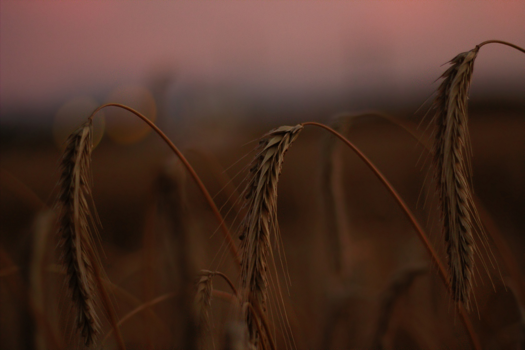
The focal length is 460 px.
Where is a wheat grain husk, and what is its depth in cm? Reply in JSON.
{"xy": [454, 170], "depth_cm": 17.9}
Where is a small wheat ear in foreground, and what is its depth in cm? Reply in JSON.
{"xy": [77, 228], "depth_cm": 18.1}
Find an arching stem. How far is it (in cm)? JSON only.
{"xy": [190, 170], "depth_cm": 20.9}
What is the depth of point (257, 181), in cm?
17.2
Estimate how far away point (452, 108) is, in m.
0.184
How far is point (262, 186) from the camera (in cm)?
17.0
